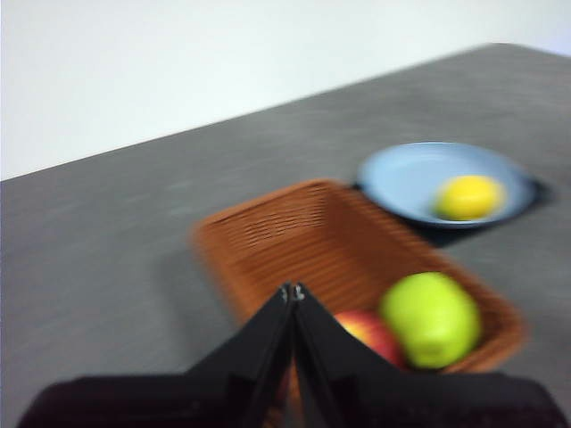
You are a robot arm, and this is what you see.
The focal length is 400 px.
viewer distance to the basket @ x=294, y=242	50 centimetres
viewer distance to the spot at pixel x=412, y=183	59 centimetres
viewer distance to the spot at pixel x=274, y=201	49 centimetres
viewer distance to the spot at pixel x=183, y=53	73 centimetres
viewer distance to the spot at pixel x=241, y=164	68 centimetres
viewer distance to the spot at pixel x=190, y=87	78 centimetres
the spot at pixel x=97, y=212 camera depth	60 centimetres
